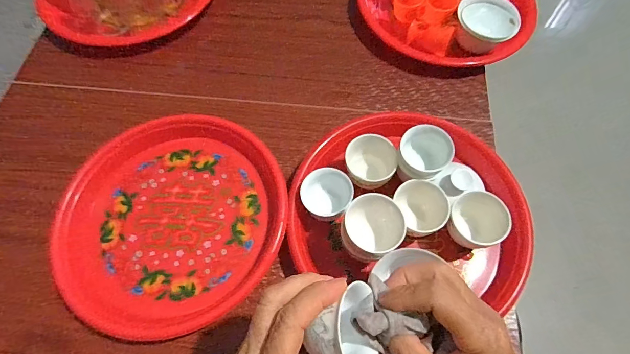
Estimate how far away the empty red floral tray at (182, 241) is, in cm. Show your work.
Edge pixels: (51, 226), (286, 226)
Actual span ~ 25.7 cm
Span in pixels = 286 - 51 = 235 px
Focal length ~ 340 px
Depth = focal length * actual span / span in pixels = 340 * 25.7 / 235 = 37.2 cm
